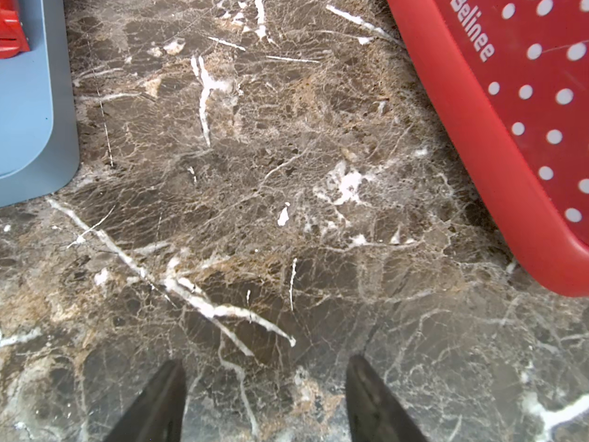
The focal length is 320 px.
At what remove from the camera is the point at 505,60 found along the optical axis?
166 millimetres

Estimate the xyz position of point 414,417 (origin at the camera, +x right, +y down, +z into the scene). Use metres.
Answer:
(0.062, 0.096, 0.182)

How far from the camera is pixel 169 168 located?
0.653ft

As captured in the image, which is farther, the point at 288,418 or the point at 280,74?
the point at 280,74

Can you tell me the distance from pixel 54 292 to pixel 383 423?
18.8 cm

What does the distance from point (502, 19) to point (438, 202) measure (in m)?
0.098

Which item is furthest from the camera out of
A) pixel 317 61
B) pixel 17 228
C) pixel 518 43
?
pixel 317 61

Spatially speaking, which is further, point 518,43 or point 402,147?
point 402,147

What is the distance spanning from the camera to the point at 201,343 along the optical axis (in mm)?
178

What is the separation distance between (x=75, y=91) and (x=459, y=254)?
0.277 metres

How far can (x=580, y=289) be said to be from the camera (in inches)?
6.87

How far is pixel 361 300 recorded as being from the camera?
0.193 meters

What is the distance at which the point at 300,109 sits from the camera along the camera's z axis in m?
0.220

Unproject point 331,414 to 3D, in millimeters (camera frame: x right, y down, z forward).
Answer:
(18, 95, 178)

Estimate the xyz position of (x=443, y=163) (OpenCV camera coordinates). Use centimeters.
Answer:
(9.8, -3.7, 22.0)

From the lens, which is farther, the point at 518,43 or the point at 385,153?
the point at 385,153

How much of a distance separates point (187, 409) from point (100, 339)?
61 mm

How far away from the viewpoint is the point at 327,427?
0.577 ft

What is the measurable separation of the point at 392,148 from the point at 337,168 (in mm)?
41

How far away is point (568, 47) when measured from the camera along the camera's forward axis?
142 millimetres

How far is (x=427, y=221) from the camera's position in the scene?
20.9cm

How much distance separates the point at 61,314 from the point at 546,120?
0.269 meters

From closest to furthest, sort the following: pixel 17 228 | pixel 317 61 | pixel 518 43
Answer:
1. pixel 518 43
2. pixel 17 228
3. pixel 317 61
